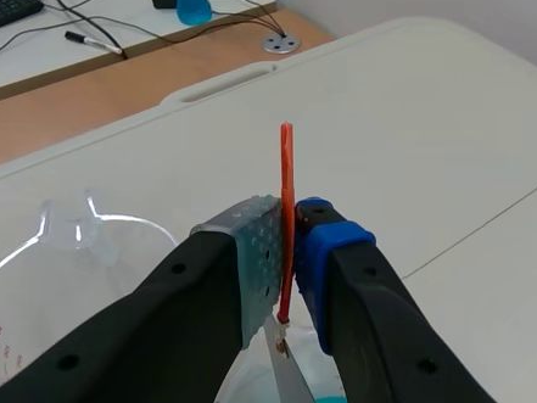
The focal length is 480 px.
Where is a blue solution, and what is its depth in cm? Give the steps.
Position in the image: (194, 7)
Edge pixels: (177, 0), (207, 0)
Size in pixels = 207 − 177 = 30 px
True size ≈ 5.8 cm
Distance from the camera = focal length × true size / size in pixels = 480 × 5.8 / 30 = 92.8 cm
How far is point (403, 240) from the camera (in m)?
0.345
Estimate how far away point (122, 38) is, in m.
0.895
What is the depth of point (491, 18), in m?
0.648
